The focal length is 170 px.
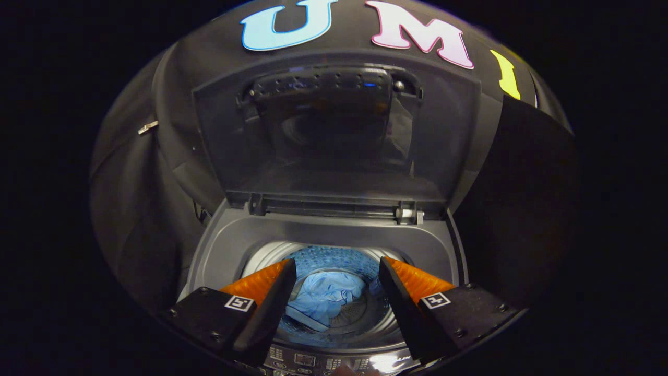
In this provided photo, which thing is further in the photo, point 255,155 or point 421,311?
point 255,155

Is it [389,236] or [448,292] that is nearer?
[448,292]

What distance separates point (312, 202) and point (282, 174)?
61 mm

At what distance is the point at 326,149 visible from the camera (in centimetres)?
18.2

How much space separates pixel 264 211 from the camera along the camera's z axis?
0.792 ft

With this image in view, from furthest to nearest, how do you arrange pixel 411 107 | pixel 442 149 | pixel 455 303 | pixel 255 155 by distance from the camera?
pixel 255 155 > pixel 442 149 > pixel 411 107 > pixel 455 303

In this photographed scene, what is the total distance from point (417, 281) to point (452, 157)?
0.168 meters

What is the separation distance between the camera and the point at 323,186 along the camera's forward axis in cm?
21.7

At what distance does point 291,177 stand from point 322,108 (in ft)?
0.353

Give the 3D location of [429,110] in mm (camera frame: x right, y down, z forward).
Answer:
(95, -102, 140)

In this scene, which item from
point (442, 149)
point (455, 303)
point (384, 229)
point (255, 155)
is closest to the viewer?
point (455, 303)

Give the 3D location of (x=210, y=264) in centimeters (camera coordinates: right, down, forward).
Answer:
(-18.5, 11.4, 17.3)

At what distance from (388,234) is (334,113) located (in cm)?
18.4

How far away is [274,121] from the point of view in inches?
6.30

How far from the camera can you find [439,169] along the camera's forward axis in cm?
18.6

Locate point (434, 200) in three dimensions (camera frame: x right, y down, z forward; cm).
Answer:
(13.4, 0.9, 21.2)

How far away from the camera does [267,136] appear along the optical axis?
0.174 m

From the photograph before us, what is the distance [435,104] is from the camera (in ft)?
0.441

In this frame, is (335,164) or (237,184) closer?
(335,164)

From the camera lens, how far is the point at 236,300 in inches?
2.49

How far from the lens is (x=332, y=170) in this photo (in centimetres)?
20.1

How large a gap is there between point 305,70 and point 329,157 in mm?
115

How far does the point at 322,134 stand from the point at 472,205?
0.815 ft
